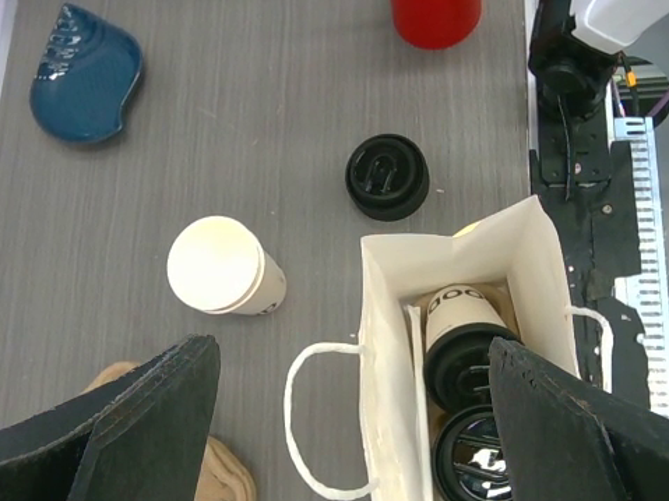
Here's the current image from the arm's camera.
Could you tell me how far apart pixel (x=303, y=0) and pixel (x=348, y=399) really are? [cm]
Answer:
~50.0 centimeters.
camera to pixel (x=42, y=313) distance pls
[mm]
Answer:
~688 millimeters.
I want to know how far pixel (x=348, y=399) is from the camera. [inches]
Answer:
~22.6 inches.
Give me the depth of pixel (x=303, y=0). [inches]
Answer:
~28.2 inches.
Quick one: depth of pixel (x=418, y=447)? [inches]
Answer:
~16.2 inches.
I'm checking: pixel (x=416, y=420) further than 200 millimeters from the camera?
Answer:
Yep.
